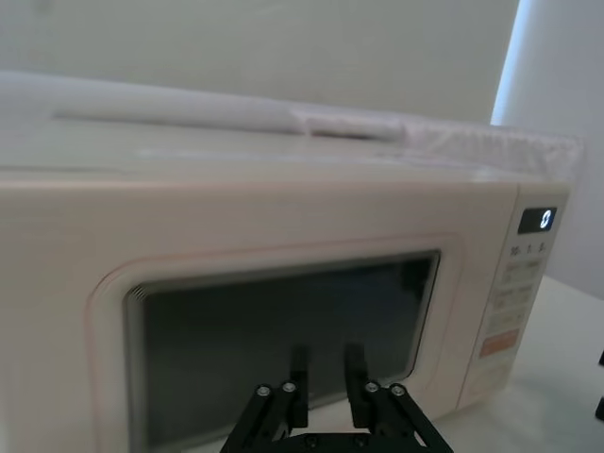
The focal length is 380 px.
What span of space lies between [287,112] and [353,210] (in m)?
0.320

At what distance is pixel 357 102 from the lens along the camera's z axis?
2.283 feet

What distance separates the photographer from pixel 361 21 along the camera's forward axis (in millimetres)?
651

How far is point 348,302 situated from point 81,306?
6.43 inches

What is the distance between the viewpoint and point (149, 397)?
0.214 meters

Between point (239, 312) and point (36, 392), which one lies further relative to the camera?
point (239, 312)

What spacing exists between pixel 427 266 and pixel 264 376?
143mm

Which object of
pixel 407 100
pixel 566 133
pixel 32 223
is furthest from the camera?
pixel 566 133

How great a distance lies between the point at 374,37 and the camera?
2.206 ft

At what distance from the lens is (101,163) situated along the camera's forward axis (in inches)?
7.19

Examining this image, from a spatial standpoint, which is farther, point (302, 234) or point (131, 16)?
point (131, 16)

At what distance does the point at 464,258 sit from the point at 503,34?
2.592 ft

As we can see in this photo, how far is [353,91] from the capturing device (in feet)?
2.243

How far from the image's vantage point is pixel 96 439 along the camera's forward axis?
20.1cm

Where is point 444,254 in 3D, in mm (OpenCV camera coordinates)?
(107, 21, 288)

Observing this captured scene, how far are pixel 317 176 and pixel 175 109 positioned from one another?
29.3 cm

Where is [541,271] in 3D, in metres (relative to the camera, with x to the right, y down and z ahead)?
(0.237, 0.045, 0.374)

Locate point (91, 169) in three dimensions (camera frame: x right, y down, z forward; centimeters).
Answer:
(-9.8, -2.6, 17.0)

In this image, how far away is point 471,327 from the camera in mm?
340

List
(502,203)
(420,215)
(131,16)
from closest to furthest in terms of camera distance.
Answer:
(420,215), (502,203), (131,16)

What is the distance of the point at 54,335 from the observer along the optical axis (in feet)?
0.563

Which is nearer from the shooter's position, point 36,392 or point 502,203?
point 36,392

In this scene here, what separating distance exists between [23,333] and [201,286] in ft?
0.264
